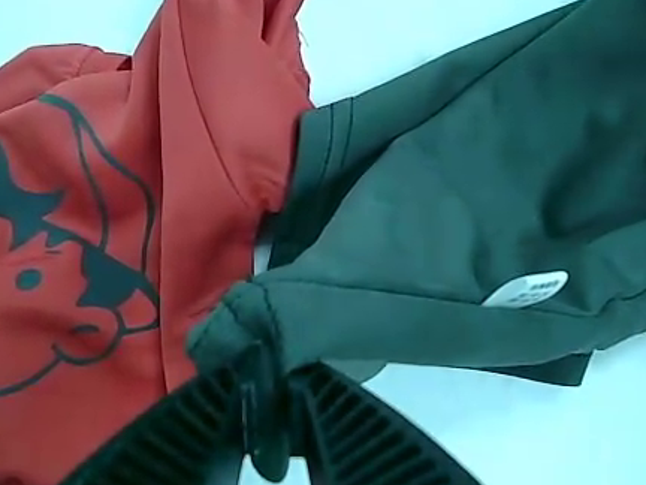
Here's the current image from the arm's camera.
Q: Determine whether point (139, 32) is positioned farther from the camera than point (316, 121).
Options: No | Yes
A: Yes
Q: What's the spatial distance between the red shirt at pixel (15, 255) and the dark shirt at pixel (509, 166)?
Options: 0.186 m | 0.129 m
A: 0.186 m
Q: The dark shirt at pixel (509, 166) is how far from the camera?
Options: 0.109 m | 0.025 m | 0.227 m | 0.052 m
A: 0.227 m
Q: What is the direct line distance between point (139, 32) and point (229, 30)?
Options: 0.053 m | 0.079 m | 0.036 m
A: 0.079 m
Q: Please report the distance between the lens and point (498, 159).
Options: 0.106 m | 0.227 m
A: 0.227 m
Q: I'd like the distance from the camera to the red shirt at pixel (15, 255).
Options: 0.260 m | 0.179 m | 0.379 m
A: 0.260 m
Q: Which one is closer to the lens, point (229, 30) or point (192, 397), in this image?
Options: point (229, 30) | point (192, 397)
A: point (192, 397)
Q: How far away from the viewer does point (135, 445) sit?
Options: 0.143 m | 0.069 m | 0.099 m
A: 0.099 m
